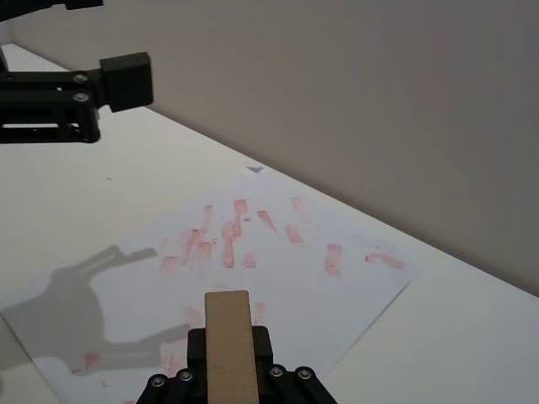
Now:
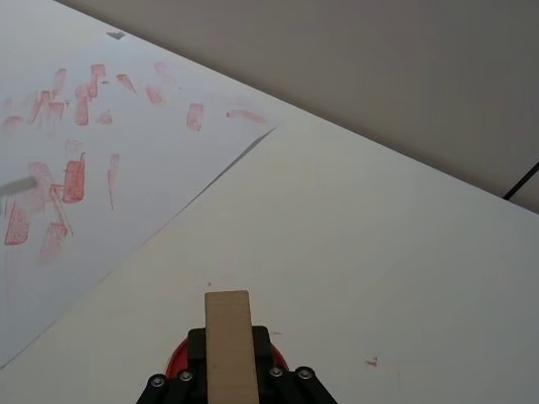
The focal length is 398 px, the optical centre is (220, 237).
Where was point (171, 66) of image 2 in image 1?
[307, 202]
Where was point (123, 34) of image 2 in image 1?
[261, 167]
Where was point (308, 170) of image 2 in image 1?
[458, 330]
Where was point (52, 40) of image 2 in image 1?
[200, 175]
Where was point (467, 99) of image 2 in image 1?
out of view
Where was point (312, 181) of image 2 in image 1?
[464, 345]
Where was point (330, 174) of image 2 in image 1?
[484, 337]
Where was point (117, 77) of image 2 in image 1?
[258, 213]
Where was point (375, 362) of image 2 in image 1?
out of view
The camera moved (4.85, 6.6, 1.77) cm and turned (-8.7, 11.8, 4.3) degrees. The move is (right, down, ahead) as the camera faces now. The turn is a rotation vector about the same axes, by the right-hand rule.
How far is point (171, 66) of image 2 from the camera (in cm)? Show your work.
In image 1: (307, 202)
Lens distortion: small
Without the rotation = (307, 202) rotated by (8.7, -11.8, -4.3) degrees = (220, 138)
Parallax in y = 138 - 66 = 72 px
Pixels from centre = 138 - 237 = -99 px
Depth = (focal length × move down - pixels from centre × move ahead) / parallax = (398 × 6.6 - (-99) × 1.77) / 72 = (2626.8 - (-175.23)) / 72 = 2802.03 / 72 = 38.9 cm
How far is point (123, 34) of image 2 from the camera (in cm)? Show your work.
In image 1: (261, 167)
Lens distortion: small
Without the rotation = (261, 167) rotated by (8.7, -11.8, -4.3) degrees = (171, 102)
Parallax in y = 102 - 34 = 68 px
Pixels from centre = 102 - 237 = -135 px
Depth = (focal length × move down - pixels from centre × move ahead) / parallax = (398 × 6.6 - (-135) × 1.77) / 68 = (2626.8 - (-238.95)) / 68 = 2865.75 / 68 = 42.1 cm
